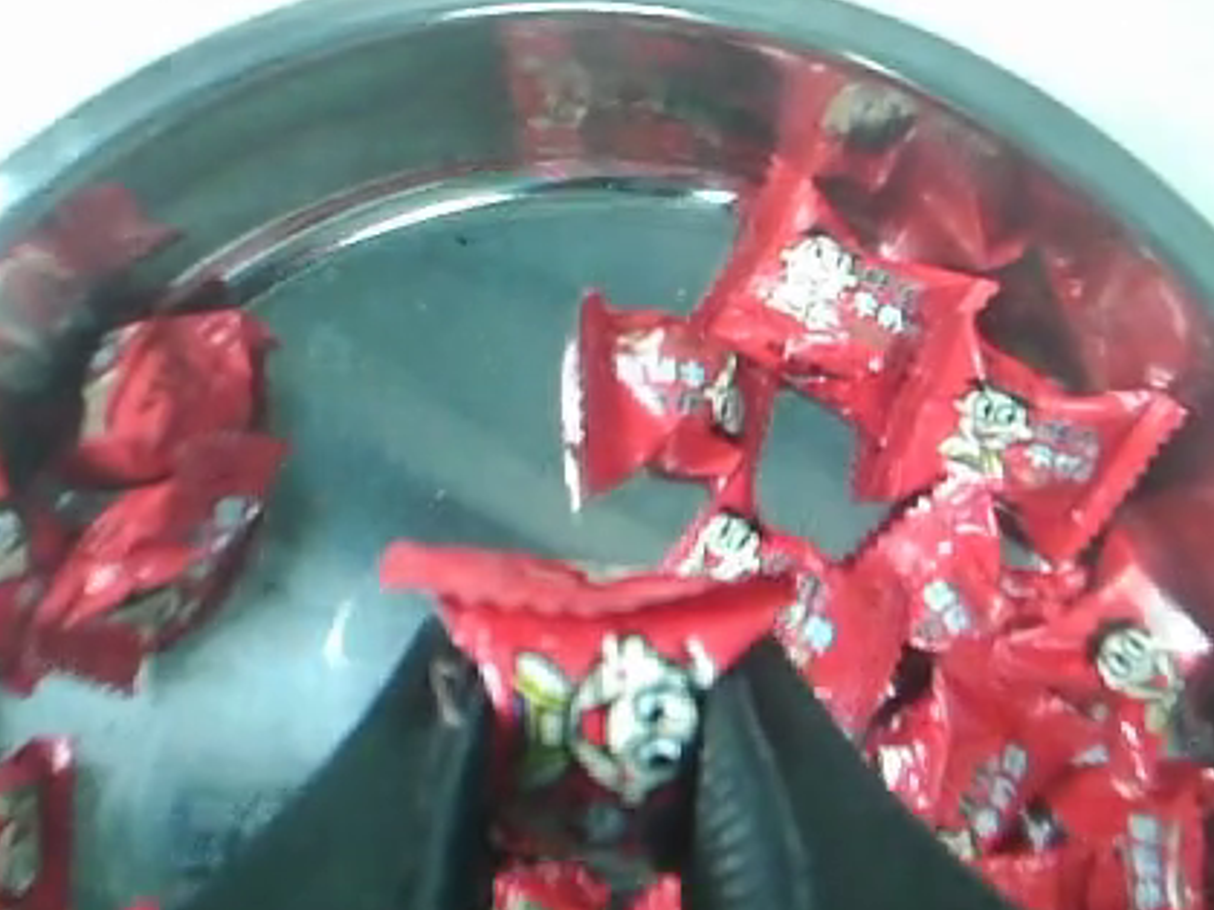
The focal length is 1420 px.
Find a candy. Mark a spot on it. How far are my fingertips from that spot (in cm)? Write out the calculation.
Where the fingertips would meet: at (601, 717), depth ≈ 12.0 cm
Candy: at (169, 381), depth ≈ 20.3 cm
Forward = object depth − fingertip depth = 20.3 − 12.0 = 8.3 cm
Right of the fingertips ≈ -6.2 cm
Down from the fingertips ≈ -2.6 cm
Distance = √(forward² + right² + down²) = √(8.3² + (-6.2)² + (-2.6)²) = 10.7 cm
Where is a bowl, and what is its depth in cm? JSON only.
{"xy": [409, 163], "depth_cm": 22.1}
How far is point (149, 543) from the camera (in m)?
0.20
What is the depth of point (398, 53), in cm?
20.0
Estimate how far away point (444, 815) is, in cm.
8.1
